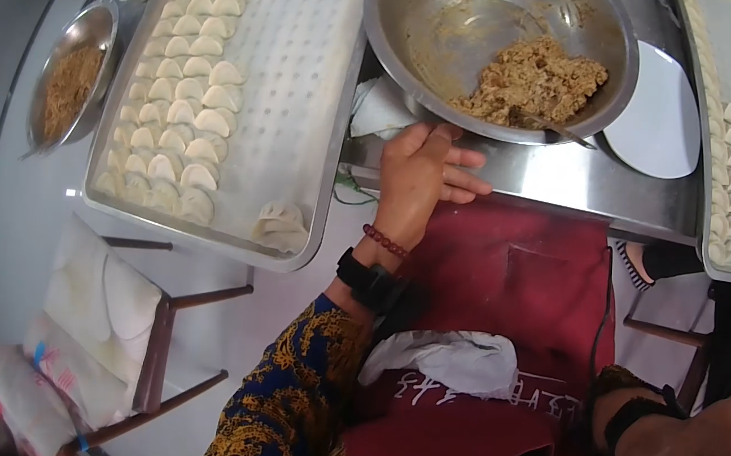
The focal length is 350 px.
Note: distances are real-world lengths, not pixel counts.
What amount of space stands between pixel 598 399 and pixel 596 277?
199 mm

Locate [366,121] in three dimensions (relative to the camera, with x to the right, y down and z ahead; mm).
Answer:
(1, -108, 343)

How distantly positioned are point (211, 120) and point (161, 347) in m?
0.518

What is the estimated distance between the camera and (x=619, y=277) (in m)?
0.795

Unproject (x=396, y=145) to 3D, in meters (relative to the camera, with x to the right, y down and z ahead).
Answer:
(0.028, -0.074, 0.304)

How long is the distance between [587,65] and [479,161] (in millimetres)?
165

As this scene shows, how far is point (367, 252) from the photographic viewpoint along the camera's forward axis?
29.1 cm

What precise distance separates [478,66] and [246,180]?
0.290 metres

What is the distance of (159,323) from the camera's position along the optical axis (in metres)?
0.591

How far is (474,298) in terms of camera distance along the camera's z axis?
37.1 cm

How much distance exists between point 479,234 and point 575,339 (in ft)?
0.626

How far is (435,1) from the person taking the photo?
35.2 centimetres

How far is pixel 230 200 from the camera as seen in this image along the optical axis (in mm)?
358

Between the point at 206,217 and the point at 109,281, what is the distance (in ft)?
1.302

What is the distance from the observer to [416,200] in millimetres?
284

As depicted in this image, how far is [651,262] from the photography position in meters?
0.741

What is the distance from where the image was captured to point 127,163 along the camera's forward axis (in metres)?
0.380

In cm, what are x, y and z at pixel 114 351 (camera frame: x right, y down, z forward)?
(-50.0, 25.9, 52.7)
